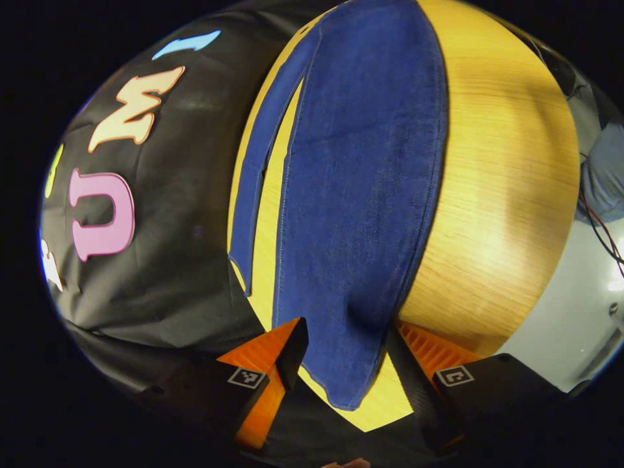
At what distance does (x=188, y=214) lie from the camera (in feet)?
2.072

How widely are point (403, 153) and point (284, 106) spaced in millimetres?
320

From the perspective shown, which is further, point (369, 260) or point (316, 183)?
point (316, 183)

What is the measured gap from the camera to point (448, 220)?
10.0 centimetres

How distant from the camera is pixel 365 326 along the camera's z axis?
0.500ft

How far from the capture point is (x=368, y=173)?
0.149m

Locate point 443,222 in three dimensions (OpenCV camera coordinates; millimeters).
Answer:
(75, -8, 103)

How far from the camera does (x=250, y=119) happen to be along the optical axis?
0.610 m

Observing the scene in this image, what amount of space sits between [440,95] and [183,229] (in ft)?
2.507

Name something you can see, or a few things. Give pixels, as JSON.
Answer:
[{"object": "glossy grey floor", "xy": [588, 305]}]

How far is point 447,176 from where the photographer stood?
98mm

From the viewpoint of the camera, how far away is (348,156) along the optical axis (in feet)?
0.550

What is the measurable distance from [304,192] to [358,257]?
11.3 cm

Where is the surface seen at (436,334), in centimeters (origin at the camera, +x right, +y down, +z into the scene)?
(7.9, 7.6, 10.3)

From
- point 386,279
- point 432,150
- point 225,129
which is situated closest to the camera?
point 432,150

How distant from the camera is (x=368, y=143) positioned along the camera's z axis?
5.76 inches

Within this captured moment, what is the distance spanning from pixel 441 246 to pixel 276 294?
262mm

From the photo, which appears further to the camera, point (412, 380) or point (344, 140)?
point (344, 140)
